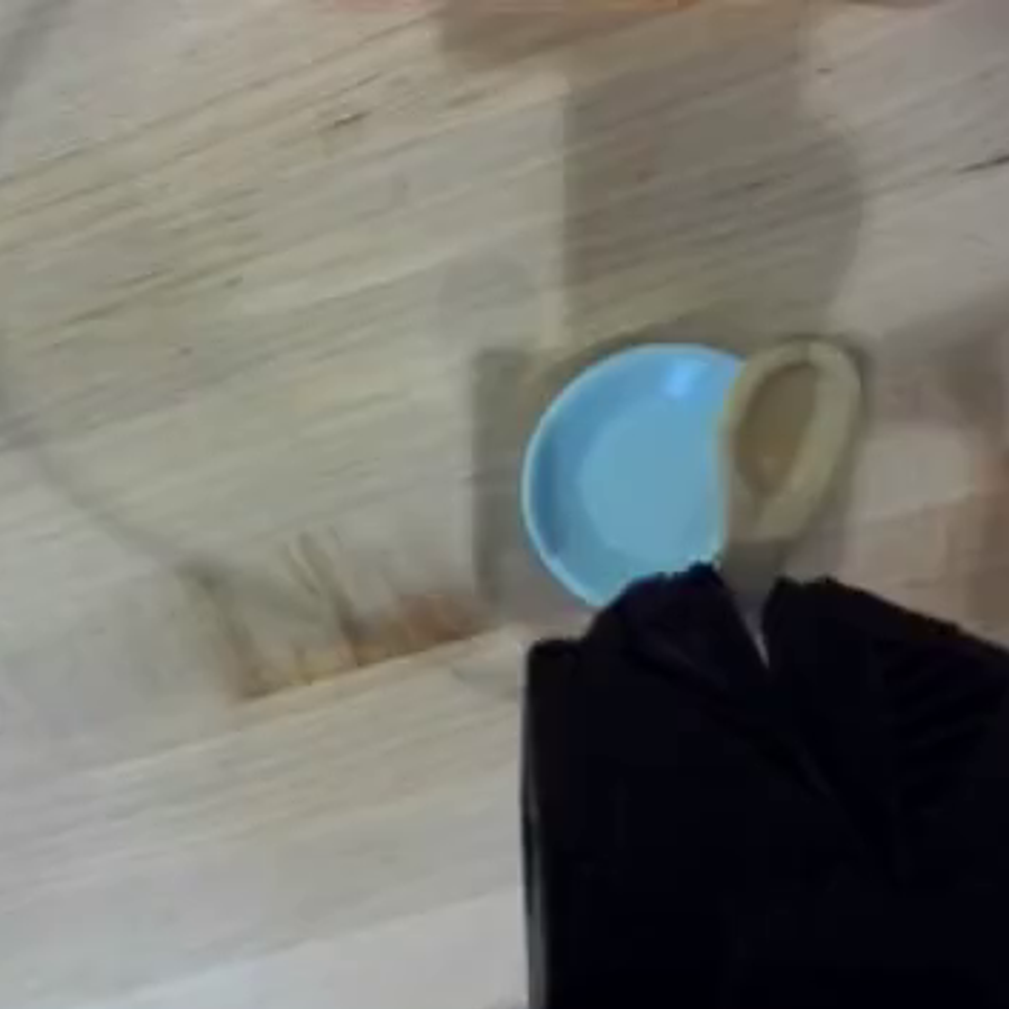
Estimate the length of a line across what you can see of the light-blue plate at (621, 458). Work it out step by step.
Real span ≈ 5.7 cm
Edges: (523, 463), (719, 481)
Span in pixels = sqrt((719 - 523)^2 + (481 - 463)^2) = 197 px
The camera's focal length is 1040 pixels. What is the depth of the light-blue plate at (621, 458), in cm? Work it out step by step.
Depth = focal length * real span / span in pixels = 1040 * 5.7 / 197 = 30.1 cm
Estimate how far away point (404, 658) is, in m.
0.312
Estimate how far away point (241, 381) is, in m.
0.281
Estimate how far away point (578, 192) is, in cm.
27.0
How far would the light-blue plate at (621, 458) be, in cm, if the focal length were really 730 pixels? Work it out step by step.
Depth = focal length * real span / span in pixels = 730 * 5.7 / 197 = 21.1 cm
